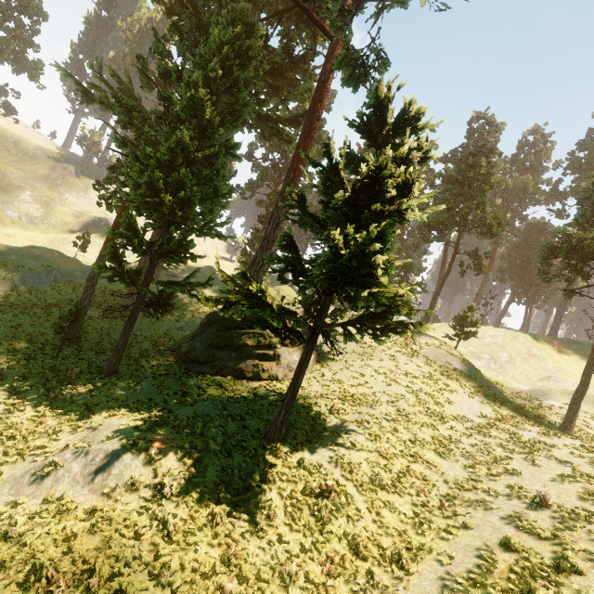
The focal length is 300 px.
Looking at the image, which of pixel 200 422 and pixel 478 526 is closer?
pixel 478 526

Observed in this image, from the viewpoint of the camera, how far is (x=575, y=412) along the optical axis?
866 inches

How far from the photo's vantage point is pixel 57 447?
40.0 ft

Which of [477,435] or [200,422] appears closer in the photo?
[200,422]

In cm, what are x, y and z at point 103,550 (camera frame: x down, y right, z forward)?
(658, -502, 770)

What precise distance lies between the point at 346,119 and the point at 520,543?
17.2 m

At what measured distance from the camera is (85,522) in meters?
8.60

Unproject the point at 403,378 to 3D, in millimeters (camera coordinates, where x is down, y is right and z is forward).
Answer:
(5657, 7402, 20688)

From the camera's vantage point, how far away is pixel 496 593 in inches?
302

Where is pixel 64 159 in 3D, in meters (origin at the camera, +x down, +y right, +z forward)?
(-32.48, -54.80, 70.00)

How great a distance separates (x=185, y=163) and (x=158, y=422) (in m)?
13.9

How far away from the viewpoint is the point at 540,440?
52.6ft

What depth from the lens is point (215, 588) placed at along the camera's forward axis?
724 centimetres

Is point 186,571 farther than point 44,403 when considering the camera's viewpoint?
No

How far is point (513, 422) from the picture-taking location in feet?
59.6

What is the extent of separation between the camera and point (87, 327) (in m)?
24.8

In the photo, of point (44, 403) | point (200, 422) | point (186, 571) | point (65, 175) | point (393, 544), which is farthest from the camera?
point (65, 175)

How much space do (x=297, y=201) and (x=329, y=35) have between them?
635 inches

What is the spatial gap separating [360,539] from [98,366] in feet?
60.7

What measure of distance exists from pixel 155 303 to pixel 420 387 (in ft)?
62.8

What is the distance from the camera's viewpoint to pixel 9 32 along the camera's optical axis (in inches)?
1737

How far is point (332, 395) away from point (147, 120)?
24034 millimetres

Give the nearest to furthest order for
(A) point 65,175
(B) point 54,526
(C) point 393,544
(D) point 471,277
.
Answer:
1. (B) point 54,526
2. (C) point 393,544
3. (A) point 65,175
4. (D) point 471,277
